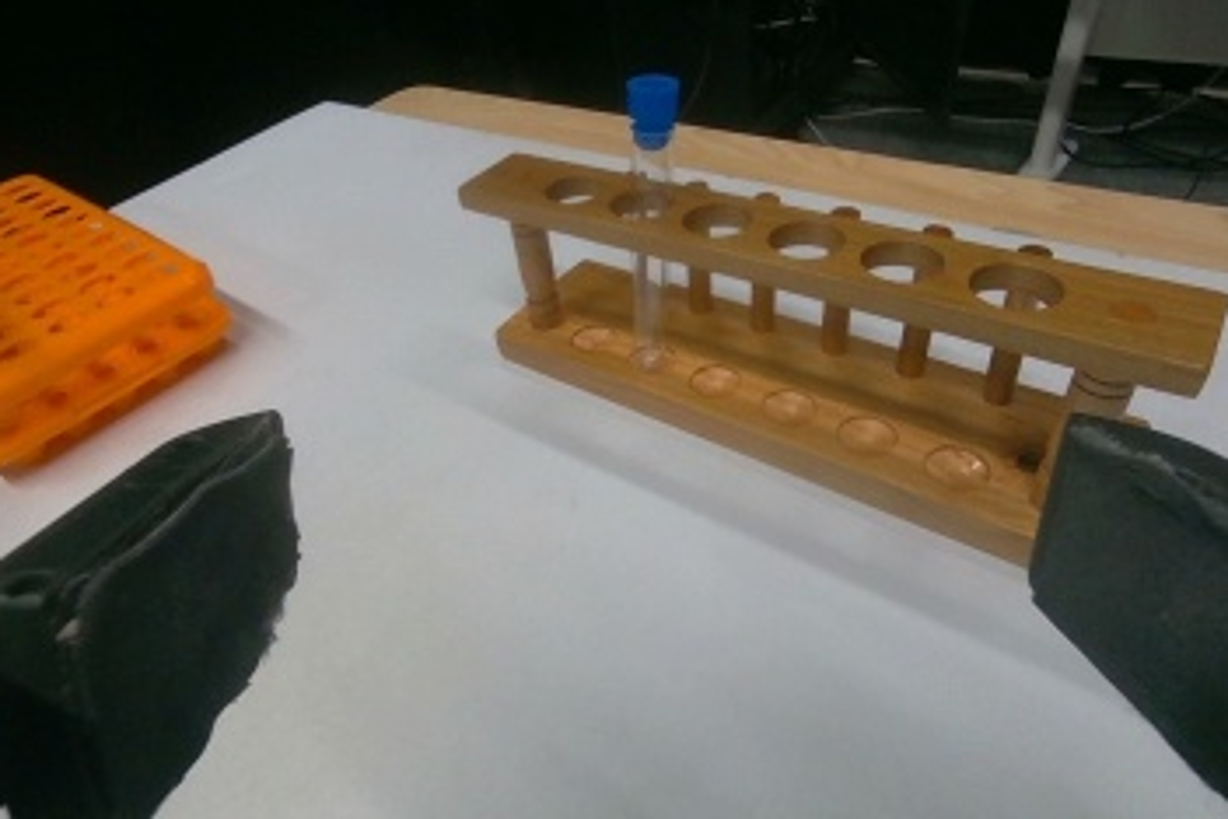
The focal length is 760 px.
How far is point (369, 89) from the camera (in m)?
1.449
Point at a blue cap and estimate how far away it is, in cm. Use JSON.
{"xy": [652, 89], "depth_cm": 23.6}
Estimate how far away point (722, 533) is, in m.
0.260
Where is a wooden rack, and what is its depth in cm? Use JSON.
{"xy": [921, 432], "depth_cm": 26.2}
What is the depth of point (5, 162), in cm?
94.5
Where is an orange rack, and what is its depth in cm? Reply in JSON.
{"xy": [75, 309], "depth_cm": 34.6}
